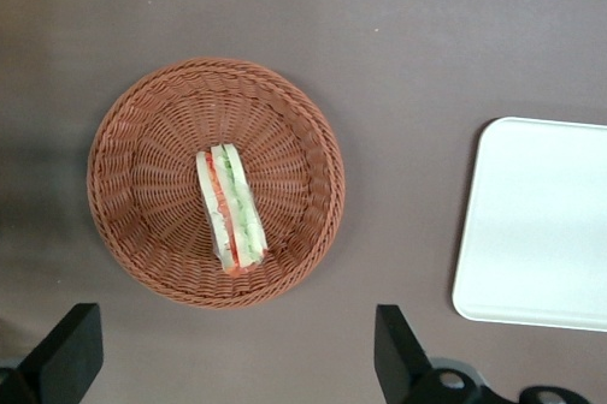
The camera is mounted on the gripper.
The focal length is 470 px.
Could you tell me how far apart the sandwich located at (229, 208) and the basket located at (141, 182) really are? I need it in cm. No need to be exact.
Roughly 14 cm
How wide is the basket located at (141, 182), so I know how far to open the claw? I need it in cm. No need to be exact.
Roughly 29 cm
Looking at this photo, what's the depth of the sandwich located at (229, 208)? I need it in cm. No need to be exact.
Roughly 50 cm
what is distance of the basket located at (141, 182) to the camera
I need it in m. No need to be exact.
Roughly 0.57 m
